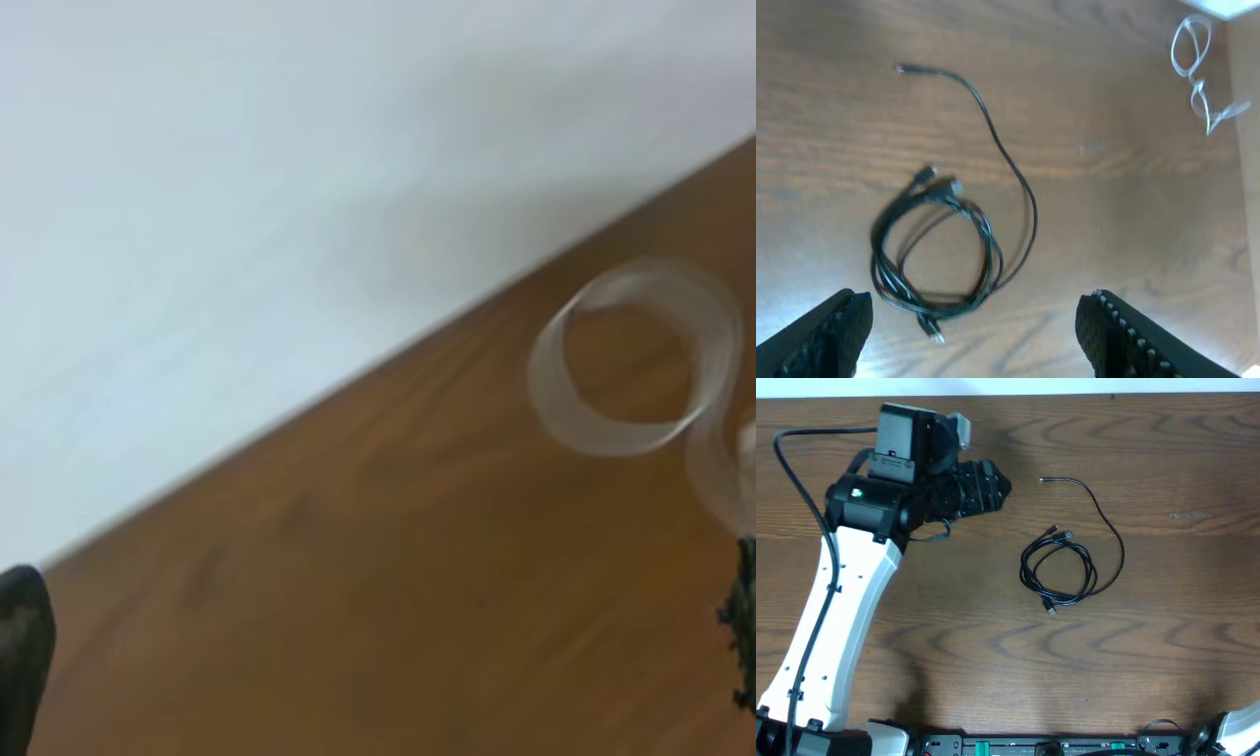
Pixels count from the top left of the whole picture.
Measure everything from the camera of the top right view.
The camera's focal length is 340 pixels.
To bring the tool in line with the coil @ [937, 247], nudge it left.
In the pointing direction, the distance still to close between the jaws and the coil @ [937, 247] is 0.243 m.
